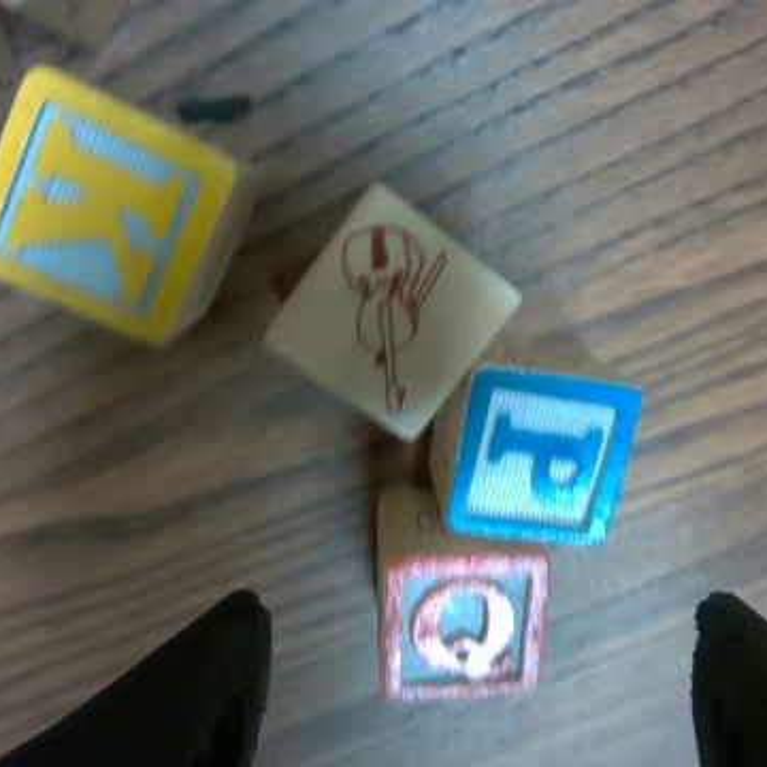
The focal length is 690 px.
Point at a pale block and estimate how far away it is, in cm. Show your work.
Location: (463, 586)
Opposite edges: (380, 594), (546, 594)
Size in the image = 546 - 380 = 166 px
Actual size ≈ 3.0 cm
Depth = focal length × actual size / size in the image = 690 × 3.0 / 166 = 12.5 cm
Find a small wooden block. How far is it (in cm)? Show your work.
Location: (113, 211)
Opposite edges: (67, 306), (150, 117)
Size in the image = √((150 - 67)² + (306 - 117)²) = 206 px
Actual size ≈ 3.0 cm
Depth = focal length × actual size / size in the image = 690 × 3.0 / 206 = 10.0 cm
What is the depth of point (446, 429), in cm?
13.0
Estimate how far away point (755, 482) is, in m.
0.161
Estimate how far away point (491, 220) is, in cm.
13.6
